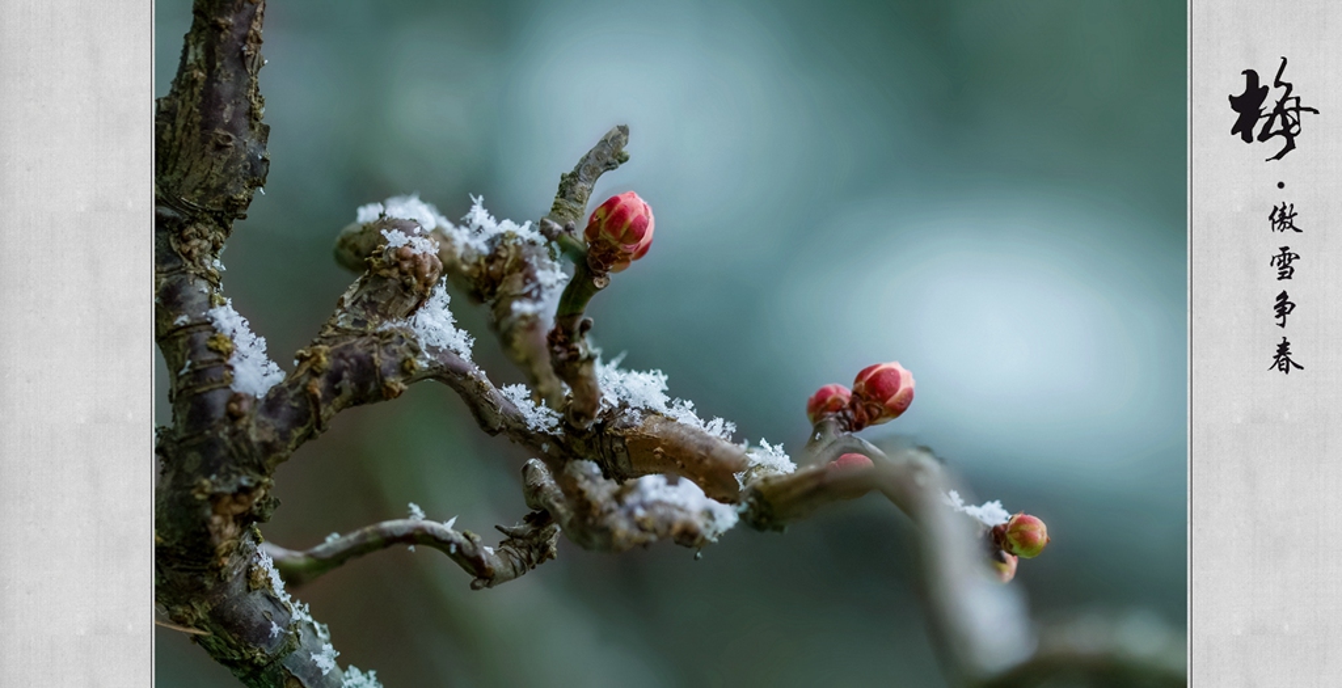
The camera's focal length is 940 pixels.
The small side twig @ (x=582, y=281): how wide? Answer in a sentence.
The real-world width of the small side twig @ (x=582, y=281) is close to 0.4 cm.
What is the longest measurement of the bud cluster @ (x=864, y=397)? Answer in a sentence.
Tip to tip, the bud cluster @ (x=864, y=397) measures about 1.1 cm.
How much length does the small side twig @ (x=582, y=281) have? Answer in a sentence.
The length of the small side twig @ (x=582, y=281) is about 2.6 cm.
